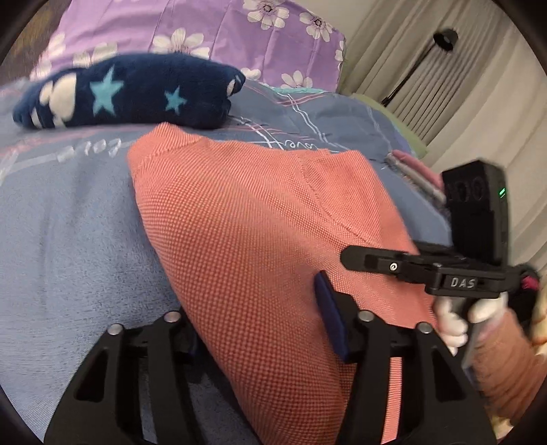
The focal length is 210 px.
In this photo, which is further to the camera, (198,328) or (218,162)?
(218,162)

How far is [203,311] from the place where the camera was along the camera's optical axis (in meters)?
0.070

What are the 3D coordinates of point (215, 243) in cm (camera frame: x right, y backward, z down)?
(-2.2, -8.2, 0.9)

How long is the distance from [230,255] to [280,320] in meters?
0.033

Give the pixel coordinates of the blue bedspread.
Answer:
(68, 239)

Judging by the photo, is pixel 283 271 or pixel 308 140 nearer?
pixel 283 271

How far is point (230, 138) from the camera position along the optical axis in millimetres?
213

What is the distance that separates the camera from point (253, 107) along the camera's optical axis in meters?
0.458

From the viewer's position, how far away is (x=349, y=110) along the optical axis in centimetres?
65.0

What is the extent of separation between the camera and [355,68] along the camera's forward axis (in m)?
1.093

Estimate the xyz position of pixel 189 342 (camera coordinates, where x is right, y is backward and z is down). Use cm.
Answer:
(-3.0, -6.5, 4.6)

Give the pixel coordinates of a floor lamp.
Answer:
[441, 37]

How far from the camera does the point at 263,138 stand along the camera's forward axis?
0.788 ft

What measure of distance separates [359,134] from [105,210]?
2.301ft

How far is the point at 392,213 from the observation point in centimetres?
16.9

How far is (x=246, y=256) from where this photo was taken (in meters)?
0.085

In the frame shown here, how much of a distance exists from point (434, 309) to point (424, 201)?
1.010 ft

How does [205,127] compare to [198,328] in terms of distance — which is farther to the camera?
[205,127]

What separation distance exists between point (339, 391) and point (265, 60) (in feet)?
3.436

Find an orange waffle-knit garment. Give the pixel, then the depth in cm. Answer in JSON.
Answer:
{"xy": [259, 219], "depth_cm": 10.5}

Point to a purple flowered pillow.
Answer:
(212, 27)
